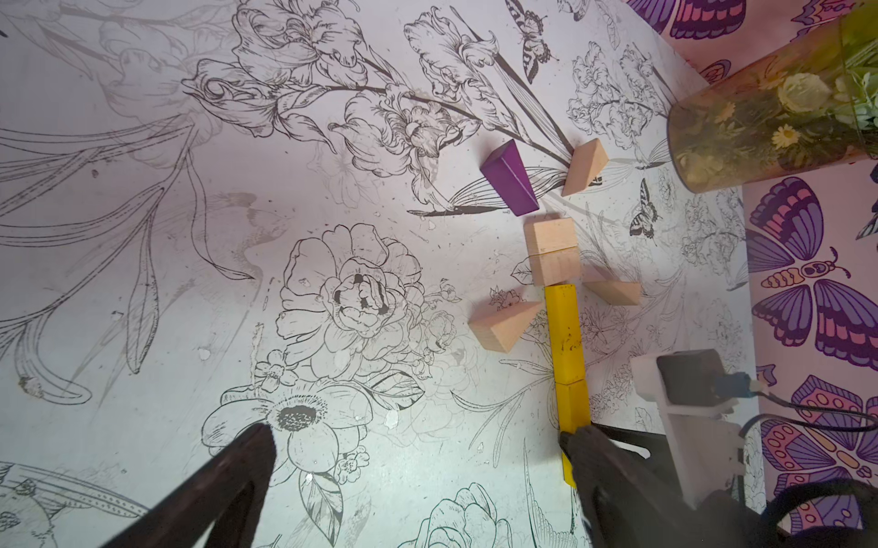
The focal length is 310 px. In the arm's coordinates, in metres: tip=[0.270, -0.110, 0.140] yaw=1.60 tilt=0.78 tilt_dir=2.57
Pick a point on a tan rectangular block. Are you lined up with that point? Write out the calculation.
Tan rectangular block: at (550, 236)
Where the gripper would land if it went straight down: (330, 375)
Gap right in the image ≈ 0.204 m
Gap up in the image ≈ 0.110 m
Image right, in the arm's axes = (cos(yaw), sin(yaw)) = (cos(1.60), sin(1.60)) = (-0.029, 1.000)
Image up, in the arm's axes = (-sin(yaw), cos(yaw)) = (-1.000, -0.029)
Move = gap right × image right + gap up × image up = 0.204 × (-0.029, 1.000) + 0.110 × (-1.000, -0.029) = (-0.116, 0.201) m
Target = tip + move = (0.270, -0.110) + (-0.116, 0.201) = (0.154, 0.091) m
Distance to move = √((-0.116)² + 0.201²) = 0.232 m
Lined up (within 0.02 m)? 0.232 ≥ 0.02, so no
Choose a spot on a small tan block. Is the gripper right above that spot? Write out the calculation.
Small tan block: at (590, 160)
Where the gripper would land if it went straight down: (330, 375)
Gap right in the image ≈ 0.259 m
Gap up in the image ≈ 0.192 m
Image right, in the arm's axes = (cos(yaw), sin(yaw)) = (cos(1.60), sin(1.60)) = (-0.029, 1.000)
Image up, in the arm's axes = (-sin(yaw), cos(yaw)) = (-1.000, -0.029)
Move = gap right × image right + gap up × image up = 0.259 × (-0.029, 1.000) + 0.192 × (-1.000, -0.029) = (-0.200, 0.253) m
Target = tip + move = (0.270, -0.110) + (-0.200, 0.253) = (0.070, 0.143) m
Distance to move = √((-0.200)² + 0.253²) = 0.323 m
Lined up (within 0.02 m)? 0.323 ≥ 0.02, so no
